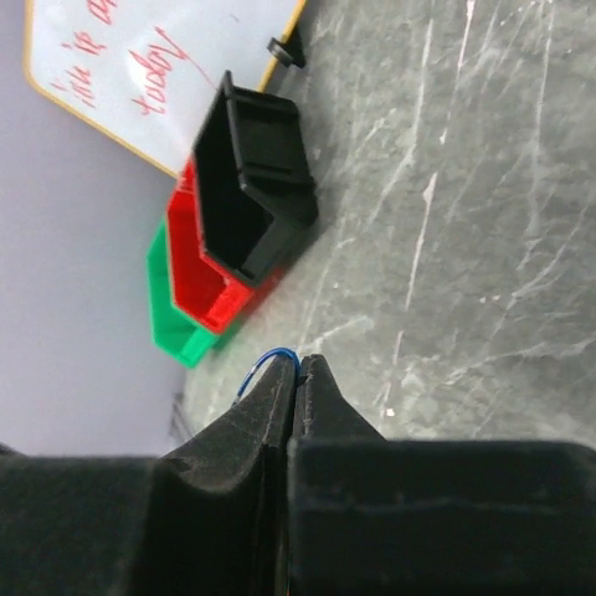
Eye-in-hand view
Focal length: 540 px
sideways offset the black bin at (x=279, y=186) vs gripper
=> Left by 0.036 meters.
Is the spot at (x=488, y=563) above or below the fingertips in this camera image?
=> Below.
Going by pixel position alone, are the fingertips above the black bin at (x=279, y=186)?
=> No.
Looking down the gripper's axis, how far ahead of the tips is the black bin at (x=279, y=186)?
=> 0.310 meters.
